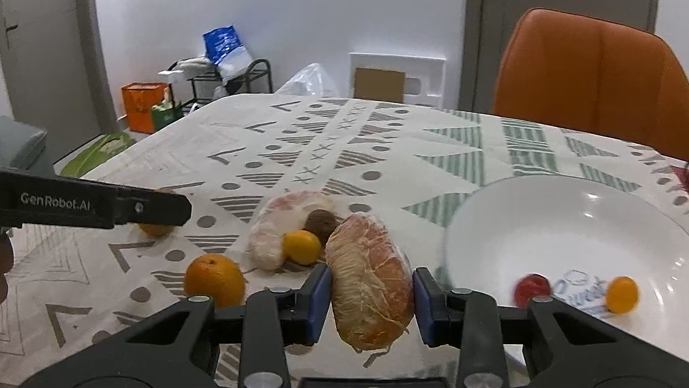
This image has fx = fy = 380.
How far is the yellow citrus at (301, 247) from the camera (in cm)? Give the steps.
True size ≈ 2.5 cm
Edges: (296, 264), (307, 231)
Size in pixels = √((307 - 296)² + (264 - 231)²) = 35 px
Depth = focal length × true size / size in pixels = 380 × 2.5 / 35 = 27.1 cm
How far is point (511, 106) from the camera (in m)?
0.64
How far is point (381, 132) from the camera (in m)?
0.46
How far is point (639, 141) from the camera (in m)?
0.65
